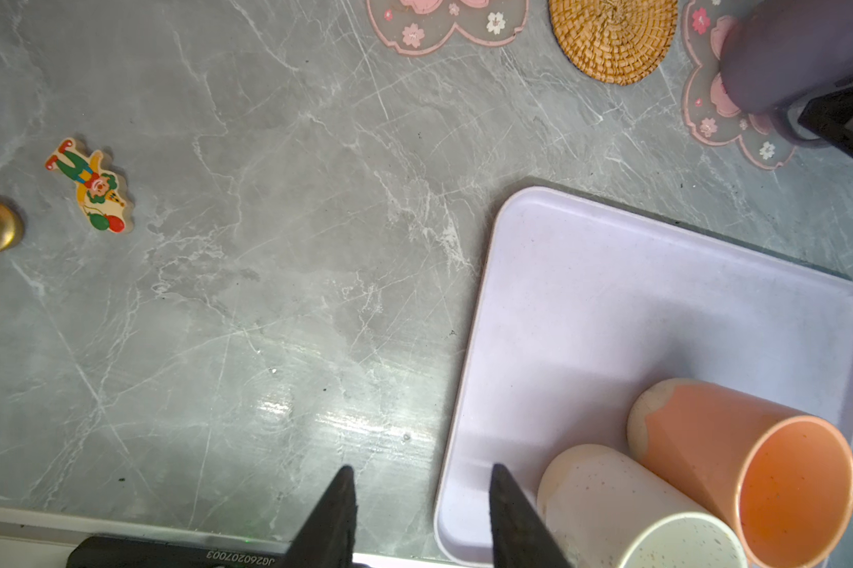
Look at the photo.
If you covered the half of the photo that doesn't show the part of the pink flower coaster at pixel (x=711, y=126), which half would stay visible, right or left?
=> right
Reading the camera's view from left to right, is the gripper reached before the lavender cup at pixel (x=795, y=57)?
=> yes
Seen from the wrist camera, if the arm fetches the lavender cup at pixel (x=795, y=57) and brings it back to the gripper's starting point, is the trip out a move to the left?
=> no
